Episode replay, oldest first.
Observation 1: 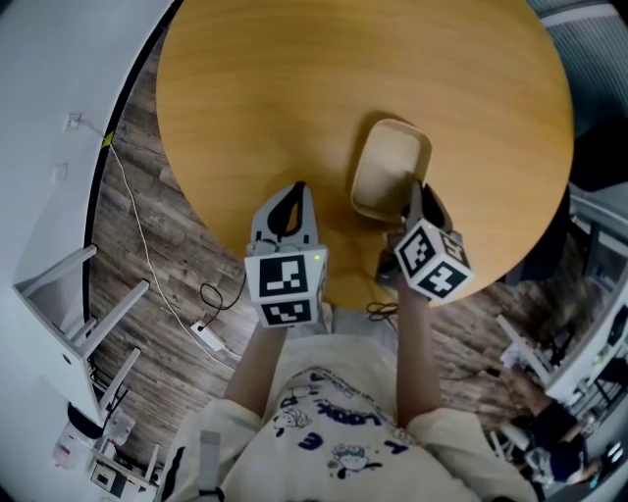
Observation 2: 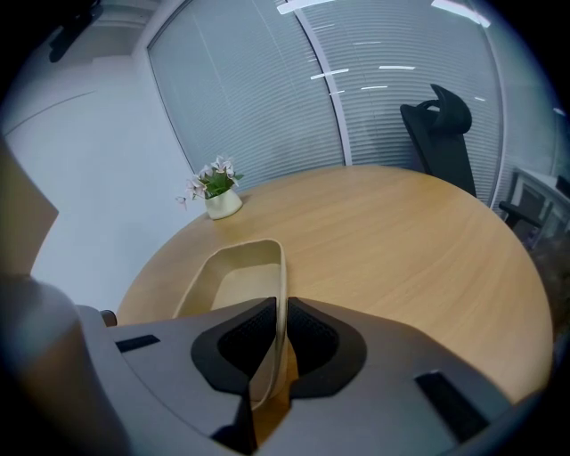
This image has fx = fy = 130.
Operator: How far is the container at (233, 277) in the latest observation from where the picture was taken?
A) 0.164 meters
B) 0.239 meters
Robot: A) 0.164 meters
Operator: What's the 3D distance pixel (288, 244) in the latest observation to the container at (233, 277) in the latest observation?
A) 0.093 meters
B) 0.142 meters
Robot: A) 0.093 meters
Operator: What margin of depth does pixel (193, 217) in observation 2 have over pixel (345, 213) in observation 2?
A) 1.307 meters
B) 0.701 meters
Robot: B) 0.701 meters
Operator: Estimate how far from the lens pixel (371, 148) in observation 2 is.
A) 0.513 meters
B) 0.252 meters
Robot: A) 0.513 meters
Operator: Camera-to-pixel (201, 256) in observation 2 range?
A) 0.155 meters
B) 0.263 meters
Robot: B) 0.263 meters
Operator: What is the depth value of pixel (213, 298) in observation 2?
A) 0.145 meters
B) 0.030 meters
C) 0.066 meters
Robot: A) 0.145 meters
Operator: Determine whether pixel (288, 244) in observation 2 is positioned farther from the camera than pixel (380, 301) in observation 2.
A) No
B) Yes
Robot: B) Yes
